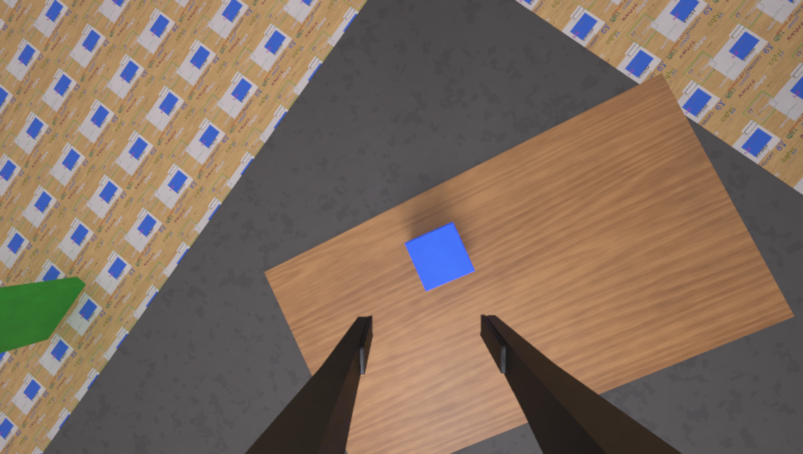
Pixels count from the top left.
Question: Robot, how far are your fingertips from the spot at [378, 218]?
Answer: 13.3 centimetres

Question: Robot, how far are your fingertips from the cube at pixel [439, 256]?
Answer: 8.0 centimetres

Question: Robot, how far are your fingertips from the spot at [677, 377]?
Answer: 23.1 centimetres

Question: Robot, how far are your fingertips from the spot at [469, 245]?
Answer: 12.2 centimetres

